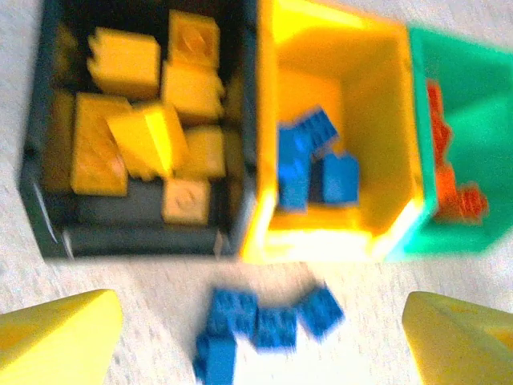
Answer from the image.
The yellow bin near (337, 58) is the target. Which way does the yellow lego near (123, 67) have to move in the image to reach it, right or left?
Answer: right
Going by the picture alone, is the blue brick near (319, 312) up or down from the yellow bin near (337, 58)? One word.
Answer: down
What lateral direction should the gripper take to retreat from the yellow brick near (186, 204)?
Answer: right
Looking at this image, is the blue brick near (319, 312) placed to the right or the left of the yellow brick near (186, 204)?
Answer: right
For the yellow lego near (123, 67) to reach the yellow brick near (186, 204), which vertical direction in the image does it need to move?
Answer: down
